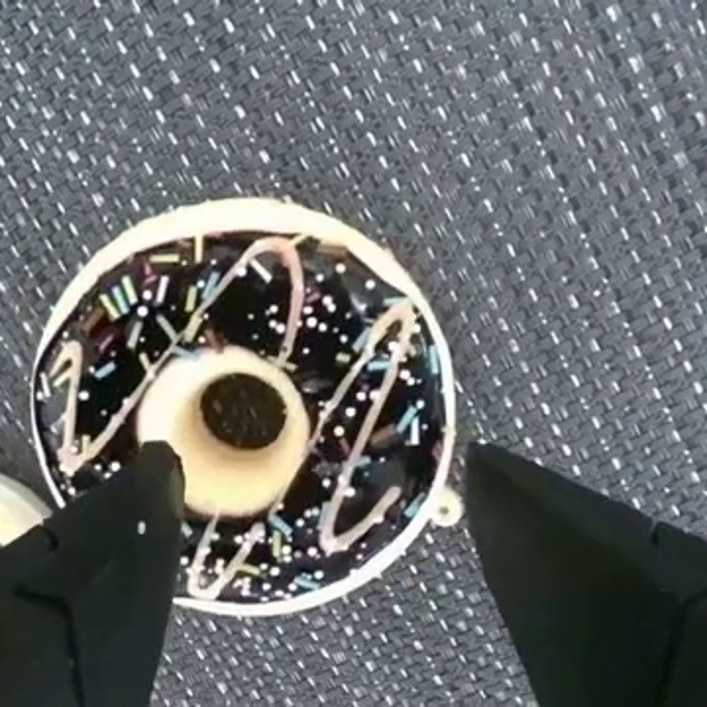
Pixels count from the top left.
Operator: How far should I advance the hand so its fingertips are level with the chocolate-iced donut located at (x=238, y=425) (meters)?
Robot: 0.011 metres more.
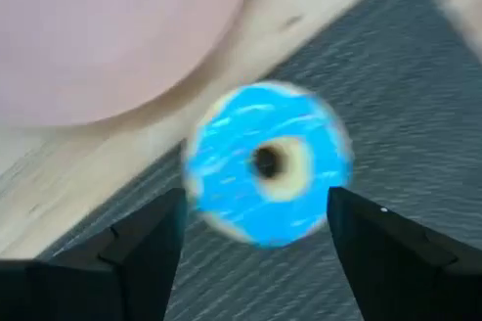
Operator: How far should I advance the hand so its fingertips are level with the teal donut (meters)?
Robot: 0.050 metres more.
